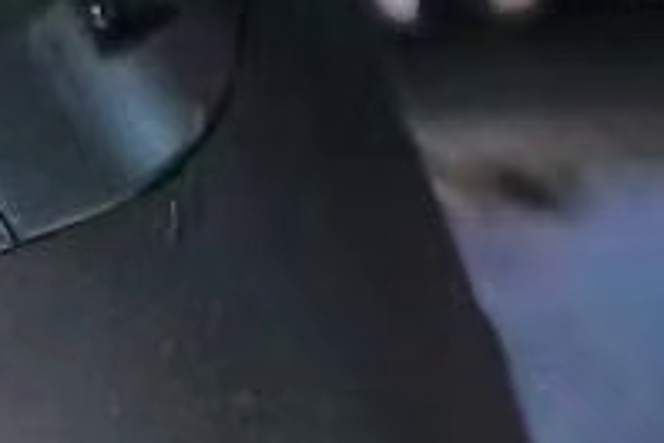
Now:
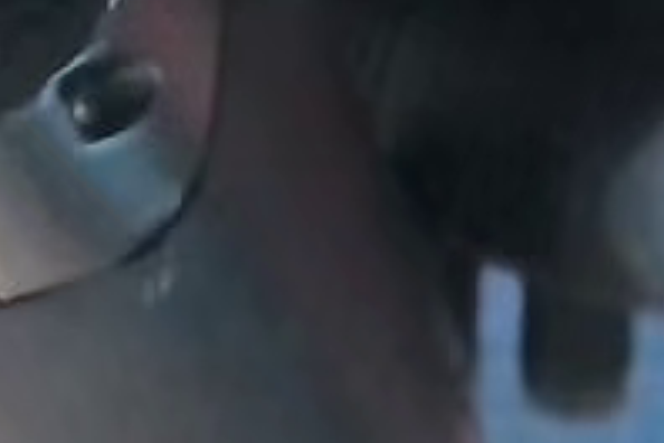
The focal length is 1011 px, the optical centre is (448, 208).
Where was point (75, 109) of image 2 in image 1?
moved
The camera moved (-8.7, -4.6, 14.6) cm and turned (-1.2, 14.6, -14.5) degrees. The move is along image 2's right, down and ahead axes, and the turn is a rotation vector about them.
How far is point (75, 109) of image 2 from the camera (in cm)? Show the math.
Same point in image 1: it moved, so can't triangulate
Depth: about 5.9 cm
